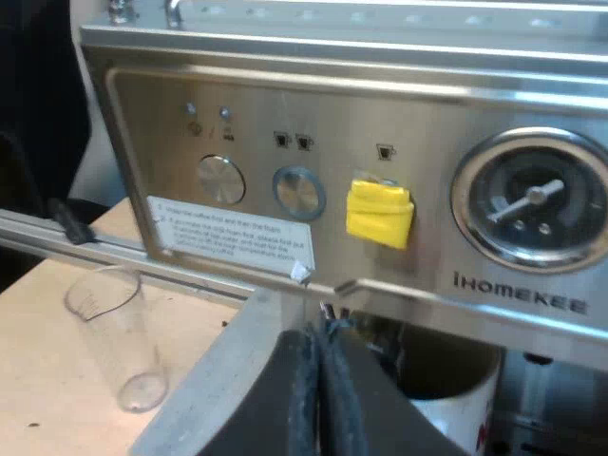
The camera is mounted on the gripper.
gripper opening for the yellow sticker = 22 mm
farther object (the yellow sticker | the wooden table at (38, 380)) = the wooden table
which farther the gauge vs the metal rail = the metal rail
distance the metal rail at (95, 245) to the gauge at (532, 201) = 575 mm
